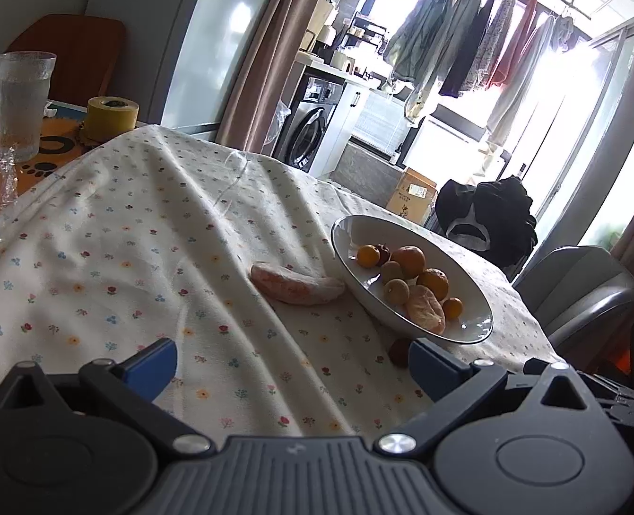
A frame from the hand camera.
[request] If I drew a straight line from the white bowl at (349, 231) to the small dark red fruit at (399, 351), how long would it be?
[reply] Approx. 159 millimeters.
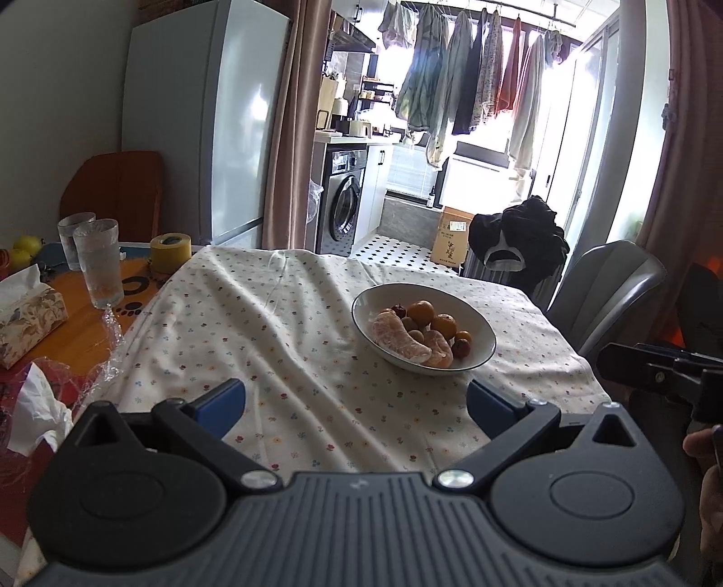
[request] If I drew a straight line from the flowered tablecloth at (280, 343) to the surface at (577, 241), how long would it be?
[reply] Approx. 1395 millimeters.
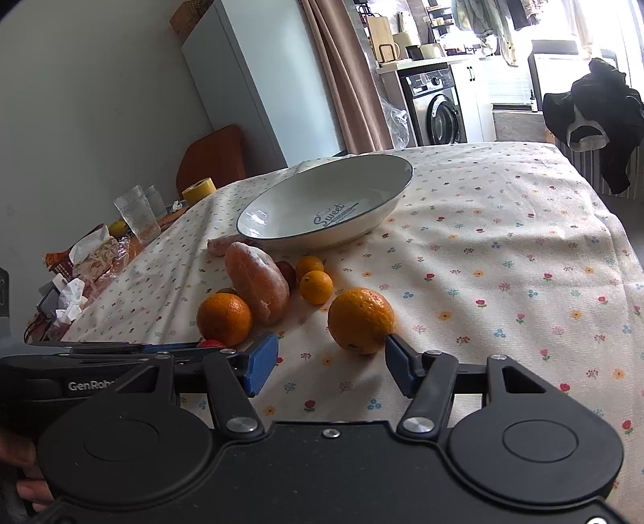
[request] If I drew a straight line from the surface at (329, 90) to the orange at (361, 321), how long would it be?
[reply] Approx. 1266 millimeters.
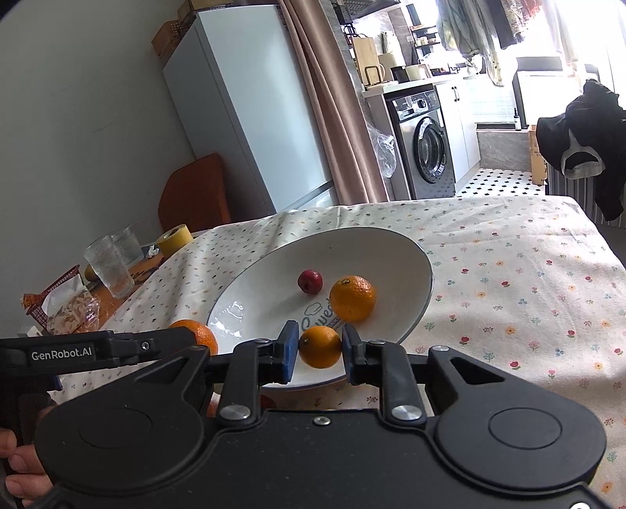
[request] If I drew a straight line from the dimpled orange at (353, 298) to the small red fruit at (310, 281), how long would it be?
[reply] Approx. 67 millimeters.
